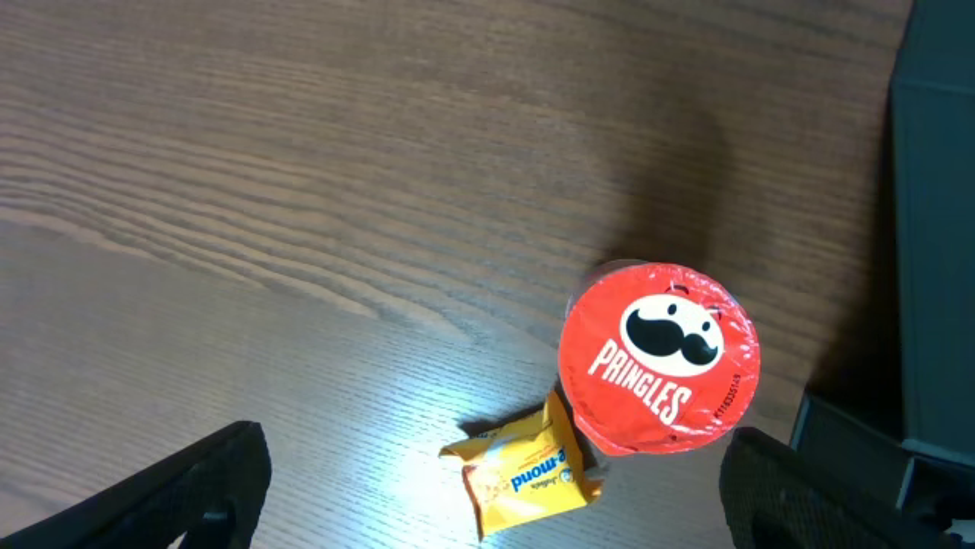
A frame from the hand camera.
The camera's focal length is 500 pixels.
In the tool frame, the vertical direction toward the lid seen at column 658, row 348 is down.
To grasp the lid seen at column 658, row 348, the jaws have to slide right.
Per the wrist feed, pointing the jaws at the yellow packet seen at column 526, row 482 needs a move down.
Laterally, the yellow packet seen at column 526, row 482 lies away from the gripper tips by 0.019 m right.
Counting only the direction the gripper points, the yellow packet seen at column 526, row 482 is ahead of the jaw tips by 0.116 m.
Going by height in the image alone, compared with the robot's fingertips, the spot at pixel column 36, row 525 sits lower.
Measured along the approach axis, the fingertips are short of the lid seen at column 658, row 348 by 0.080 m.
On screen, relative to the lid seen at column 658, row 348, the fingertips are lower.
